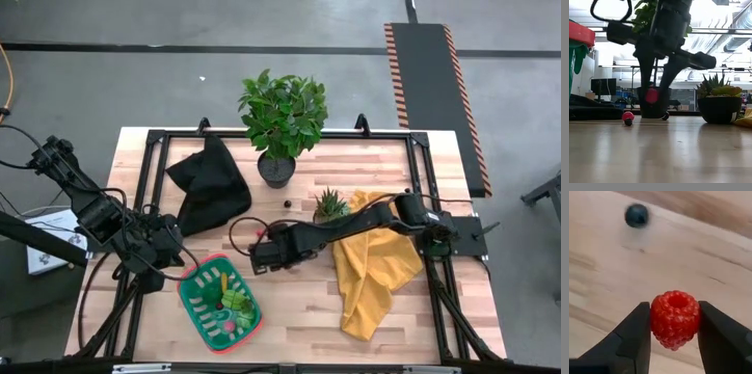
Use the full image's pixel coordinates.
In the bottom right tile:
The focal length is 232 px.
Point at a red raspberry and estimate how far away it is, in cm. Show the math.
Position in the image: (674, 318)
Edges: (675, 290), (675, 350)
Size in the image = 350 - 290 = 60 px
True size ≈ 2.7 cm
Distance from the camera = focal length · true size / size in the image = 232 · 2.7 / 60 = 10.4 cm
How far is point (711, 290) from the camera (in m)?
0.152
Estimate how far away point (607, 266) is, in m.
0.162
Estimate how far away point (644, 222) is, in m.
0.145
